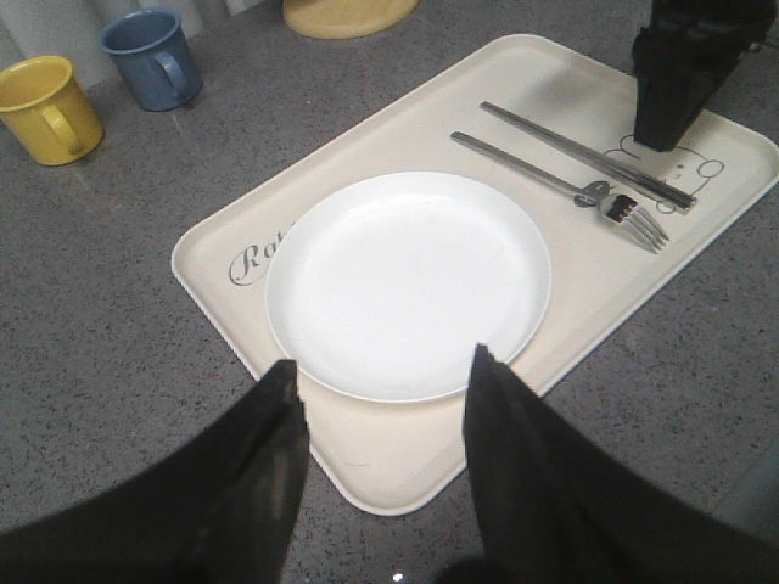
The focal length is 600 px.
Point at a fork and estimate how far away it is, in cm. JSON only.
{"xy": [617, 207], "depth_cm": 40.2}
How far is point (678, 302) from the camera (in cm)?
36.5
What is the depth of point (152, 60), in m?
0.524
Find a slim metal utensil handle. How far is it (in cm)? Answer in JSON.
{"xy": [648, 185], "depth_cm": 42.5}
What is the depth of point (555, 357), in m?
0.353
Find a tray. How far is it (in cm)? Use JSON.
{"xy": [391, 455], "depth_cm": 33.0}
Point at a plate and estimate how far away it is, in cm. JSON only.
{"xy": [412, 268], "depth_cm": 40.6}
